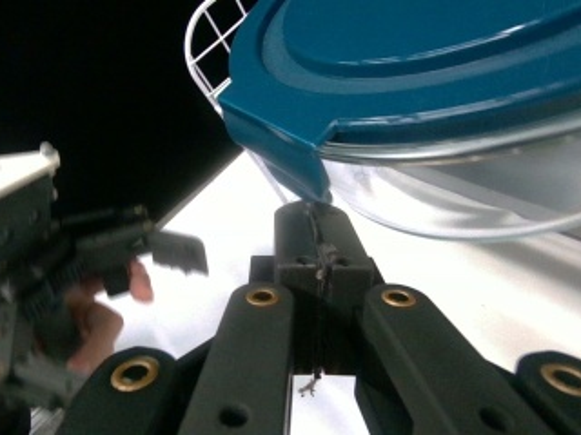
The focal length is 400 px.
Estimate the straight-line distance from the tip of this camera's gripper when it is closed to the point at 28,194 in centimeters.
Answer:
17.0

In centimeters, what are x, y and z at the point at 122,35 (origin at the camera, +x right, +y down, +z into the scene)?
(-40.1, -43.6, 91.4)

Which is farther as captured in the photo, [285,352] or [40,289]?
[40,289]

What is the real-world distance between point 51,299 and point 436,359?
0.23 metres

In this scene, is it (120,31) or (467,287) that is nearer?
(467,287)

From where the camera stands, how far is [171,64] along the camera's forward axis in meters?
1.00

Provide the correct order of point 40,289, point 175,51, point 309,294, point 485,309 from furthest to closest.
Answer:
point 175,51
point 485,309
point 40,289
point 309,294

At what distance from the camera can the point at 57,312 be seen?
0.23 metres

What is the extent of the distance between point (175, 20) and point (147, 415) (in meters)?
1.11

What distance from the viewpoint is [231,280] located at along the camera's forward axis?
43.7 centimetres

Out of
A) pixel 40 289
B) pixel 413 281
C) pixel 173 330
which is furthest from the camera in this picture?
pixel 173 330

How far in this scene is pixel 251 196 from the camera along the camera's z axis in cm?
51.3

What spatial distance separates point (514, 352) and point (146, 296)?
0.827 ft

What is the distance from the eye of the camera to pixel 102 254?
0.786 feet

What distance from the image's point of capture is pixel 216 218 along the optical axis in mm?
517

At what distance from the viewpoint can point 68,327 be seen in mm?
240

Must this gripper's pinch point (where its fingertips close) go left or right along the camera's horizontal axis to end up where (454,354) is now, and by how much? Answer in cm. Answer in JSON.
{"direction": "right", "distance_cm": 2.2}

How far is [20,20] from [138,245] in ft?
2.78

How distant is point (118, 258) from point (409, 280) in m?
0.23

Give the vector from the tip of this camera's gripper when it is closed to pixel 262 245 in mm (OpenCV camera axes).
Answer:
(-35, 26, 339)

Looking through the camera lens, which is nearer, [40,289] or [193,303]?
[40,289]

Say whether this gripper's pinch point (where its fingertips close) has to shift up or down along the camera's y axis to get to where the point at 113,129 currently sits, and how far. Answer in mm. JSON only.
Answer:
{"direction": "up", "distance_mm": 232}

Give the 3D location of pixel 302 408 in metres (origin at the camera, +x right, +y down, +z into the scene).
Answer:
(0.009, 0.155, 0.319)

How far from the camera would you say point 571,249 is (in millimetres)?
298

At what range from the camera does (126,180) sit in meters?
1.07

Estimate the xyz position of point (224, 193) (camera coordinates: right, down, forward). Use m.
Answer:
(-0.093, -0.034, 0.544)

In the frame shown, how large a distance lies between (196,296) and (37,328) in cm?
23.0
